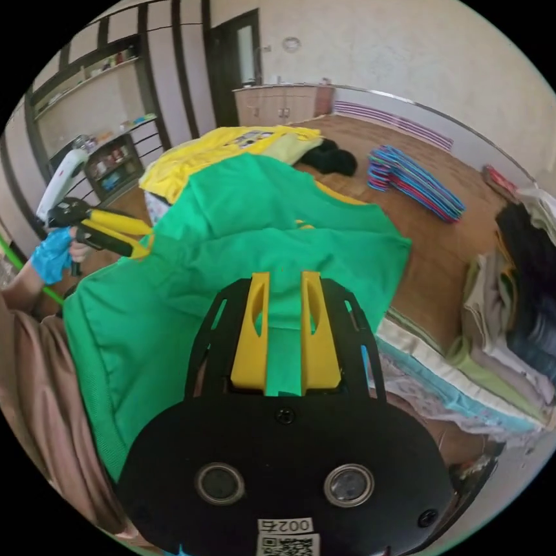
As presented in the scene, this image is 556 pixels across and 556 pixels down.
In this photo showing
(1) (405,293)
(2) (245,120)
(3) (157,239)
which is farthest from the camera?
(2) (245,120)

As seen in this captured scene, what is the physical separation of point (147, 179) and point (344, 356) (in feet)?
3.328

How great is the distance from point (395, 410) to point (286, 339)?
0.654 ft

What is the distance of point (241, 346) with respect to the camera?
7.2 cm

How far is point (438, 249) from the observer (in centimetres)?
38.5

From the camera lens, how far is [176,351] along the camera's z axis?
237 millimetres

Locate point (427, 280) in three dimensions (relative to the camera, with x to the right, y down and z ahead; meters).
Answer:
(0.347, 0.006, 0.334)

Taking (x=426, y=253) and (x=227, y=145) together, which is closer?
(x=426, y=253)

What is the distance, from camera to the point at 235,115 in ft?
7.473

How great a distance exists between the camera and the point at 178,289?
313 mm

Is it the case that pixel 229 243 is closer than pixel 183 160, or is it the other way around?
pixel 229 243

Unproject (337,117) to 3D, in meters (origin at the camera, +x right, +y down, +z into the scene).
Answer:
(0.627, -1.749, 1.443)

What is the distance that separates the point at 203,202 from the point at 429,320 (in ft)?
1.990

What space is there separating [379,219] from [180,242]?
51.4 cm

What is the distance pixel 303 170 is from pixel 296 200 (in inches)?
9.97

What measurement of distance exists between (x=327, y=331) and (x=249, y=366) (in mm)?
37

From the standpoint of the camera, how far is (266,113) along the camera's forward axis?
5.598 feet

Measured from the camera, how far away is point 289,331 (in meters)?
0.242

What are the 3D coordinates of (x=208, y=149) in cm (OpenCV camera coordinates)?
(-33.6, -60.6, 69.4)

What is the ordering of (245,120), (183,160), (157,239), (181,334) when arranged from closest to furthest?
(181,334)
(157,239)
(183,160)
(245,120)

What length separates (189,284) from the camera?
0.322 meters

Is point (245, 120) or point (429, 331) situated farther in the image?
point (245, 120)

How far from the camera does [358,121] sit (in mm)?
1399
